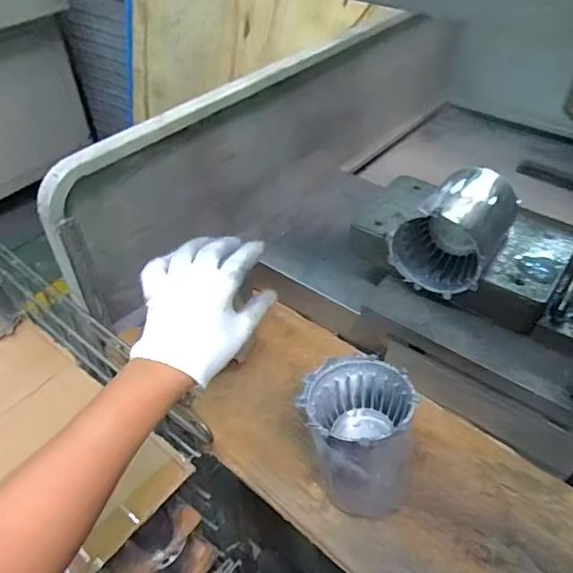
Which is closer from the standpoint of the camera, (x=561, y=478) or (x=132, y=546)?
(x=561, y=478)

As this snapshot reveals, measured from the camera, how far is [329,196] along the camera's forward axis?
0.752 metres

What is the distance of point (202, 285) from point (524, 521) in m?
0.366

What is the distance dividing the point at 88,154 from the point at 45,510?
327 mm

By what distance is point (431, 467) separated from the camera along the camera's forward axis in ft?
1.619

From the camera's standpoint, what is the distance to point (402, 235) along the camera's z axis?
518mm

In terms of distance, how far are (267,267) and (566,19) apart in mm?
435

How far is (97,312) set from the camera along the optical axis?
0.589 meters

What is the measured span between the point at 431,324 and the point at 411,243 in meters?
0.088

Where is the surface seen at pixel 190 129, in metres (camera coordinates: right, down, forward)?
(-0.115, -0.189, 0.596)

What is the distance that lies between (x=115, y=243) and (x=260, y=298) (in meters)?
0.213

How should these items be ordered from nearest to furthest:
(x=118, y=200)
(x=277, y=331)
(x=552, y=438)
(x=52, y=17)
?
(x=552, y=438) < (x=118, y=200) < (x=277, y=331) < (x=52, y=17)

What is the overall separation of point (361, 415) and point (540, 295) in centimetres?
20.7

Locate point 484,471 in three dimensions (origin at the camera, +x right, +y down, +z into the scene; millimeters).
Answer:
(196, 183, 492)

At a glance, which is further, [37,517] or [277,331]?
[277,331]

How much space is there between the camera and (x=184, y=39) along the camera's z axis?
1.627 meters

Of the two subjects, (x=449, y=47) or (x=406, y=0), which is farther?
(x=449, y=47)

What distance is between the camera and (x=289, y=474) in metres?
0.492

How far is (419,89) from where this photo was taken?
1.037 metres

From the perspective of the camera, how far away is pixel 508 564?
43.4 centimetres

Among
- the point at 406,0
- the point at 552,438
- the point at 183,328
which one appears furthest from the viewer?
the point at 552,438

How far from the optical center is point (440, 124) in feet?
3.672

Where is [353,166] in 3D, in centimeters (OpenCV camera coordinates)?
(12.7, -23.0, 94.9)
